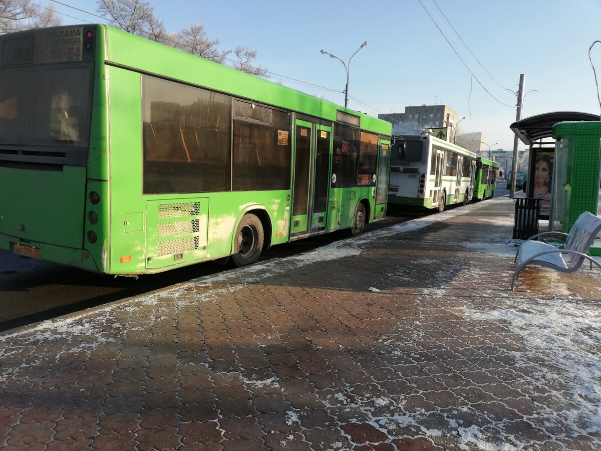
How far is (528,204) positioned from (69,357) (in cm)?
1036

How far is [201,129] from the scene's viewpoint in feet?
19.5

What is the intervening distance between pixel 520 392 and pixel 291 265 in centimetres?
438

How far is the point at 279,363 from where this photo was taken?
370cm

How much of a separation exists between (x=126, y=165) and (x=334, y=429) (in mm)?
3688

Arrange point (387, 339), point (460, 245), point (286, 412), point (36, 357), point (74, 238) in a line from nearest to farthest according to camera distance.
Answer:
1. point (286, 412)
2. point (36, 357)
3. point (387, 339)
4. point (74, 238)
5. point (460, 245)

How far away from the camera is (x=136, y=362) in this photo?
3.64m

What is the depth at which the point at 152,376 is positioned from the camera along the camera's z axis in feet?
11.2

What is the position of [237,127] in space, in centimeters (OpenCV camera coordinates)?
(-96, -149, 664)

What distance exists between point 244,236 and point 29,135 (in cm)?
345

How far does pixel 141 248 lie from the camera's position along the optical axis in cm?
527

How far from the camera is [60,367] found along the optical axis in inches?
138

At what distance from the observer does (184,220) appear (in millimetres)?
5852

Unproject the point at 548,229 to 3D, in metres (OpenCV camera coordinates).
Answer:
(6.45, 0.10, 11.34)

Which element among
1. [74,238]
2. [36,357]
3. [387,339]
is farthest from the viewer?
[74,238]

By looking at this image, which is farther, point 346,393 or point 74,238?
point 74,238

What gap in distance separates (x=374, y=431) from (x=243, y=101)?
17.3ft

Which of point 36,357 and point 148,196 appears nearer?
point 36,357

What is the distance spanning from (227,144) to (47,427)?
4.48 m

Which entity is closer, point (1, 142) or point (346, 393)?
point (346, 393)

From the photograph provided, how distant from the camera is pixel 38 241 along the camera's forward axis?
5.40 m

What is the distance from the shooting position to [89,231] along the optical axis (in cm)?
496

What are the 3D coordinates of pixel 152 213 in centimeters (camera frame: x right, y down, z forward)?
(-182, -15, 536)
